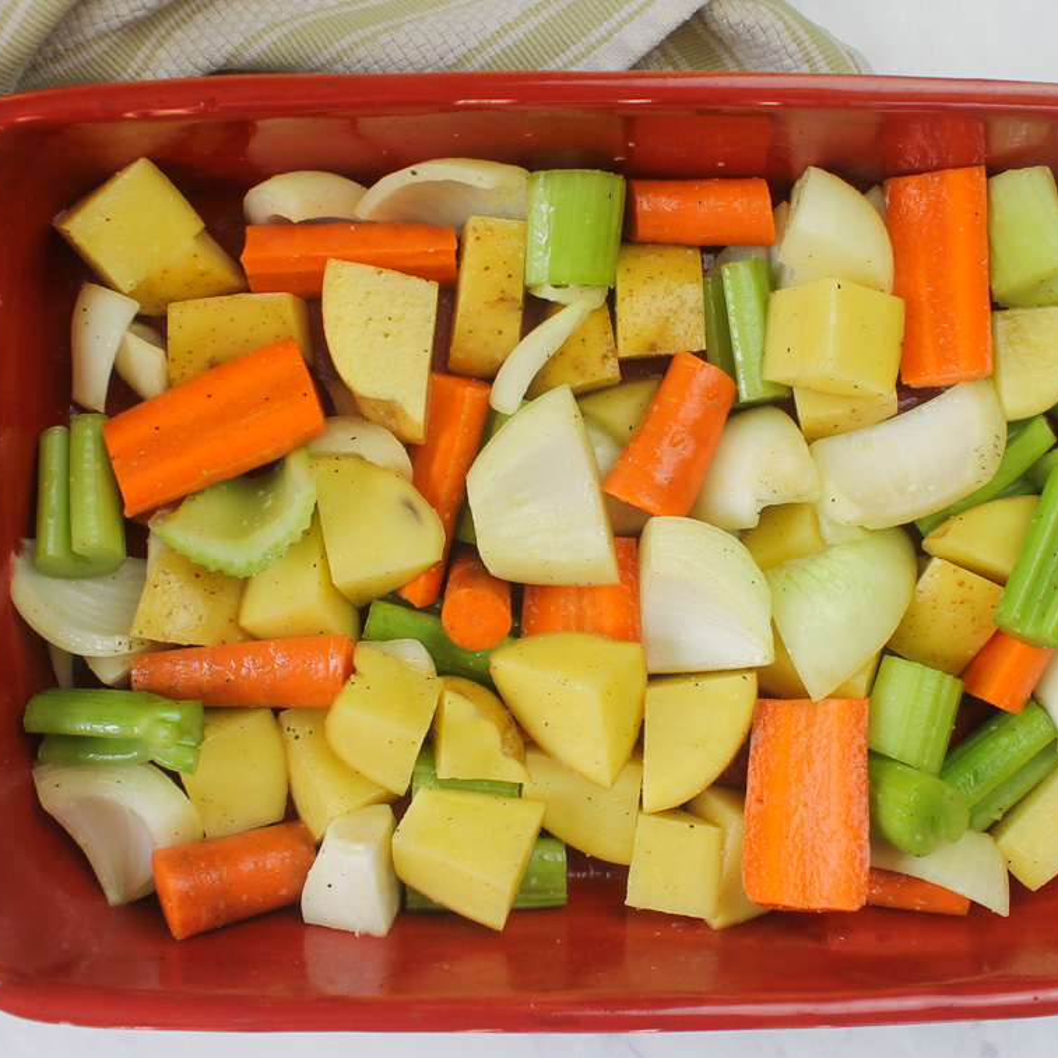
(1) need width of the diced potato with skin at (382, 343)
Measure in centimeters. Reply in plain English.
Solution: The width across the diced potato with skin at (382, 343) works out to 2.6 centimeters.
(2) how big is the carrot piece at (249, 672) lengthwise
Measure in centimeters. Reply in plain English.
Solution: A ruler laid along the carrot piece at (249, 672) would read about 5.3 centimeters.
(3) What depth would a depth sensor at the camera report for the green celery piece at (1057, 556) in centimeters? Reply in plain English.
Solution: Measured from the camera, the green celery piece at (1057, 556) is 32.8 centimeters away.
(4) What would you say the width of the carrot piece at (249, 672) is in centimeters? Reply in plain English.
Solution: The carrot piece at (249, 672) is approximately 1.6 centimeters in width.
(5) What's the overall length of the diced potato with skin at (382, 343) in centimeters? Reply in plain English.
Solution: The overall length of the diced potato with skin at (382, 343) works out to 4.5 centimeters.
